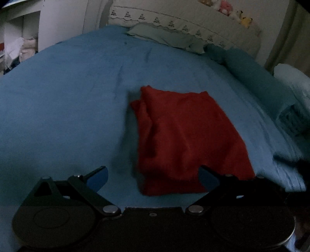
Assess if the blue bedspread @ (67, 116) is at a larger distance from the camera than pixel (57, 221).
yes

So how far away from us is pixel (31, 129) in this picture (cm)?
Maybe 19.1 centimetres.

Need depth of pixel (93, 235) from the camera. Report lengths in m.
It's roughly 0.040 metres from the lens.

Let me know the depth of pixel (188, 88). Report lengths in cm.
Pixel (188, 88) sits about 49.8 centimetres away.

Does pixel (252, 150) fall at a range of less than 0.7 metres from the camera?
yes

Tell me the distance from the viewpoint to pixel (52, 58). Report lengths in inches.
It's roughly 15.1 inches from the lens.

